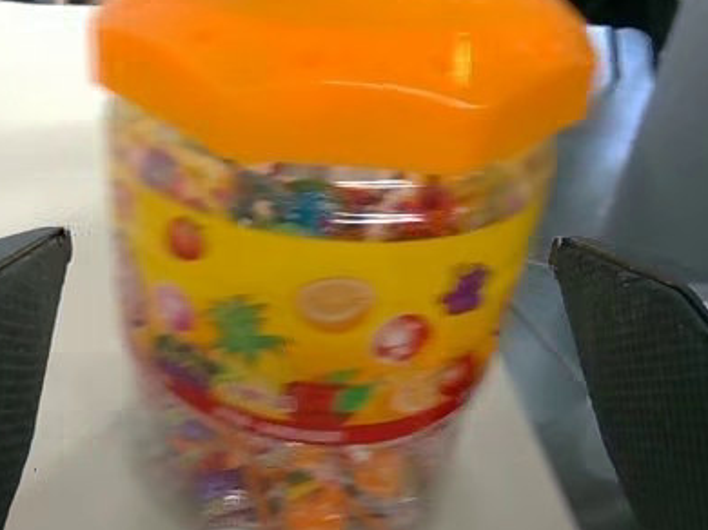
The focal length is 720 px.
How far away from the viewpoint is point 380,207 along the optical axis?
0.132 meters

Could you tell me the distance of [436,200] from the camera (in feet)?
0.444

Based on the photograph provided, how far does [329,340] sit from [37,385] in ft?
0.236

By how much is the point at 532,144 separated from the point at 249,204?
2.17 inches

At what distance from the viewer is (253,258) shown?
138mm

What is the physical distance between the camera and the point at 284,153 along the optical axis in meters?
0.119

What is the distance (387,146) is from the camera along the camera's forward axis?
0.396ft

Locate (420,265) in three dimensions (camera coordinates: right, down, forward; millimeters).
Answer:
(12, 0, 141)

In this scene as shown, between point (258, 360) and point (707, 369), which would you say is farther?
point (258, 360)

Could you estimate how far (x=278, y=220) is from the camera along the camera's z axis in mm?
132

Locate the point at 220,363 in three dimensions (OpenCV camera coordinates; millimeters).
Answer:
(-30, 22, 160)

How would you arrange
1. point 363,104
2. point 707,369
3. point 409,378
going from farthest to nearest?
point 409,378 → point 363,104 → point 707,369

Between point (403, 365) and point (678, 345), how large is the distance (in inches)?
3.31

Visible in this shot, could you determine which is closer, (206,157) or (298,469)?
(206,157)

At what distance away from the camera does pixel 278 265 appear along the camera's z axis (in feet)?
0.453

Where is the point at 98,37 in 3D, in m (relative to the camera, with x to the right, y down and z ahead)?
(-0.049, -0.044, 0.129)

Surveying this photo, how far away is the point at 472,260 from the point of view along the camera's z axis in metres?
0.149

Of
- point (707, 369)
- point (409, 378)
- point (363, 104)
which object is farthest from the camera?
point (409, 378)

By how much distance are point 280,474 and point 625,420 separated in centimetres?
11.6

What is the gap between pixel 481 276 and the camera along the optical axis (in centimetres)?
15.4

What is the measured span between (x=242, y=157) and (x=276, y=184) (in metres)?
0.011

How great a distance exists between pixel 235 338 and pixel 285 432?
29 millimetres
